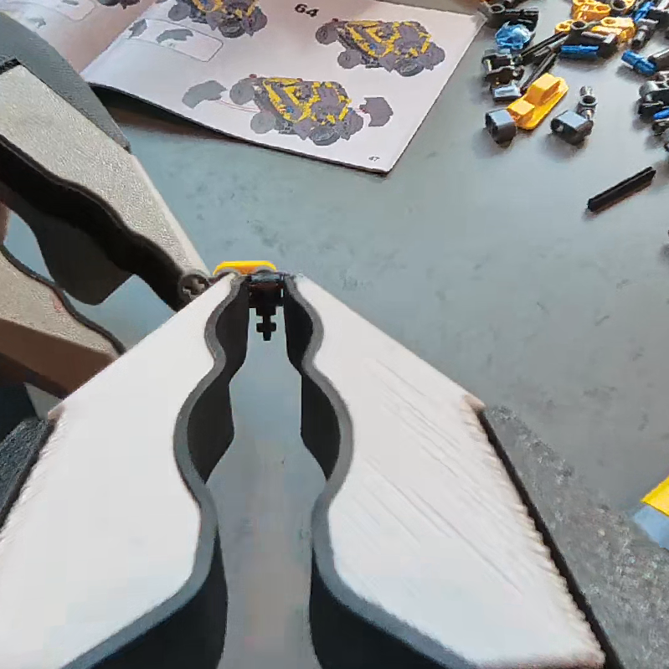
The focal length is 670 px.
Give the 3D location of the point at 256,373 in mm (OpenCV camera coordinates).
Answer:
(-29, 14, 234)

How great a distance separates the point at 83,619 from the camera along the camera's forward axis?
6.5cm

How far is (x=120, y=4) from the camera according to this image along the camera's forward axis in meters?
0.37

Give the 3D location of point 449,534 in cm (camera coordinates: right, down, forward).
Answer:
(1.3, 2.3, 7.9)

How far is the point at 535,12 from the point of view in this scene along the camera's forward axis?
34.3cm

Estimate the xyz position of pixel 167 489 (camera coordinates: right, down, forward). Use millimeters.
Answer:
(-21, 19, 81)

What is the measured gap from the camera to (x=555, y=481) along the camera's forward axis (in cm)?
8.8

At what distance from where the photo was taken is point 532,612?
7.1cm

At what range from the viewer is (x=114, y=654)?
0.06 m

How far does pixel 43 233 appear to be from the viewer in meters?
0.21

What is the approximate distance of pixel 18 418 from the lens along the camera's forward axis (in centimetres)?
33.6

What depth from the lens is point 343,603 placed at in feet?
0.23
